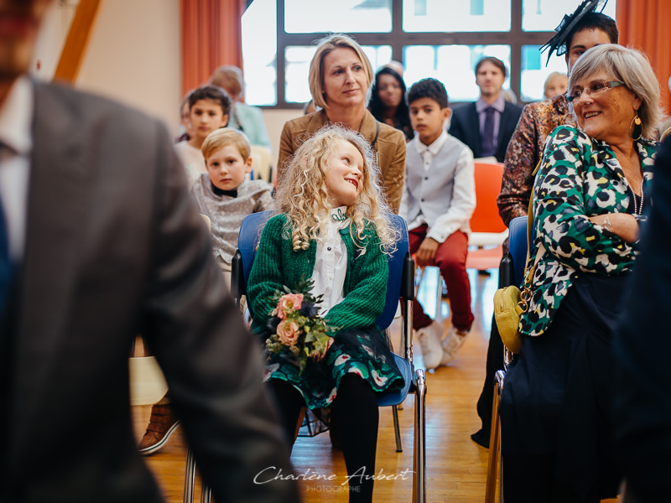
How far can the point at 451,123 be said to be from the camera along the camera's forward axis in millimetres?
5289

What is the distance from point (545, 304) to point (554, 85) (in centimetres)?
389

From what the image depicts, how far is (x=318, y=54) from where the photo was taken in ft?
9.85

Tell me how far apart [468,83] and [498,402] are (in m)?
6.76

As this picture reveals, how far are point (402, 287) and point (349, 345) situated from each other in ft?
1.10

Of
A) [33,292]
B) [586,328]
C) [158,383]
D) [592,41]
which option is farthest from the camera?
[592,41]

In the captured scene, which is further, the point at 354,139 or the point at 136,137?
the point at 354,139

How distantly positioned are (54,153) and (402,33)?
7898 mm

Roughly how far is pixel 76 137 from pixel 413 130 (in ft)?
11.8

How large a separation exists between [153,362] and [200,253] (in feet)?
5.50

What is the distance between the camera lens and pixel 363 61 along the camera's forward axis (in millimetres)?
2973

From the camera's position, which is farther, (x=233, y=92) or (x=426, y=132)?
(x=233, y=92)

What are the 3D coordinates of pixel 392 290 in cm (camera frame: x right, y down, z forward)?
(20, 13, 232)

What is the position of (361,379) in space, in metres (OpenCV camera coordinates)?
(0.07, 0.36, 1.91)

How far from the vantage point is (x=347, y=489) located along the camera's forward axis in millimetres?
2309

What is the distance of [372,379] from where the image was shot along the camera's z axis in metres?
1.91

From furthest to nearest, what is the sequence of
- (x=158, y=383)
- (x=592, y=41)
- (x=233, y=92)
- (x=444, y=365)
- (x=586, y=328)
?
(x=233, y=92), (x=444, y=365), (x=592, y=41), (x=158, y=383), (x=586, y=328)

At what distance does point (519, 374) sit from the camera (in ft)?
6.07

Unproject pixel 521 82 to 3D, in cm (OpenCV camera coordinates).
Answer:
(220, -200, 809)

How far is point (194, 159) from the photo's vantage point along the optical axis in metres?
3.92

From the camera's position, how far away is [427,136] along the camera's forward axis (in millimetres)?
3814

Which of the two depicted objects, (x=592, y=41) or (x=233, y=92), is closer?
(x=592, y=41)

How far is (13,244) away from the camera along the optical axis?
0.62 metres
